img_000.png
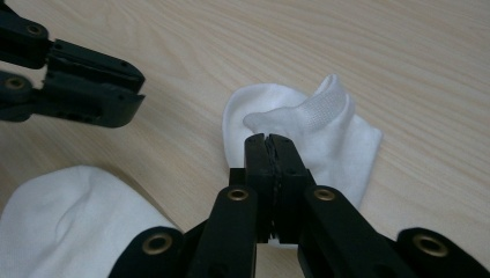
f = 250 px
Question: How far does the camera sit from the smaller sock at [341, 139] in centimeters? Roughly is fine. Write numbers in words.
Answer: fifteen centimetres

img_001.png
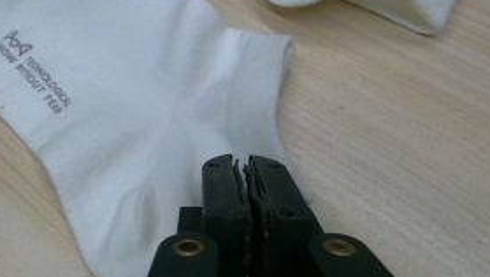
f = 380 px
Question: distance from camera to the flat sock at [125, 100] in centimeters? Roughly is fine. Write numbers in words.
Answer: twelve centimetres

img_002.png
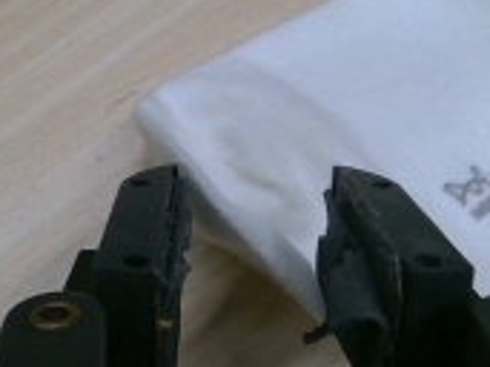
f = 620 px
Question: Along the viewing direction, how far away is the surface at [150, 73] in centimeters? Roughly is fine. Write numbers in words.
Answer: fifteen centimetres

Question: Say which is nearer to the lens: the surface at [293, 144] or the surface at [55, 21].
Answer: the surface at [293, 144]

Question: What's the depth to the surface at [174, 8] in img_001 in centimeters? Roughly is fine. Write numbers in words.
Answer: fourteen centimetres

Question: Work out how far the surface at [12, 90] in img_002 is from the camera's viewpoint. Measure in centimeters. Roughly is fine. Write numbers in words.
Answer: fourteen centimetres

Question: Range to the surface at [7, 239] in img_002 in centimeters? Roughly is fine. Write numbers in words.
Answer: thirteen centimetres

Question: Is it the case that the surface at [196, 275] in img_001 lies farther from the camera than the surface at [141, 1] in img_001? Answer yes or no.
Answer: no

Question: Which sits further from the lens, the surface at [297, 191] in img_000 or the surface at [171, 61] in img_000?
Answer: the surface at [171, 61] in img_000

